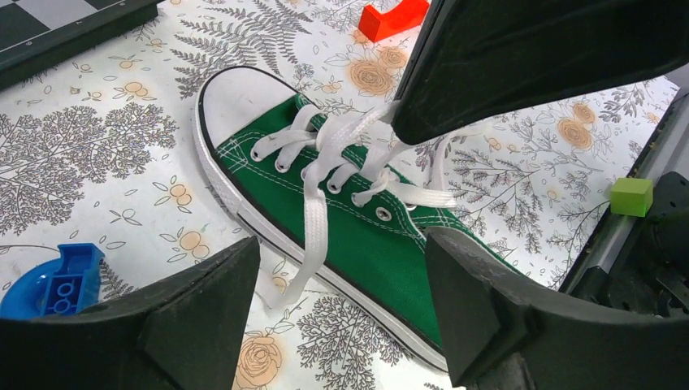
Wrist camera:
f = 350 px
(1) How far ahead of the fingertips is the shoe at (309, 188), measured along the gripper's pointing direction? Report lengths in cm.
Solution: 0.9 centimeters
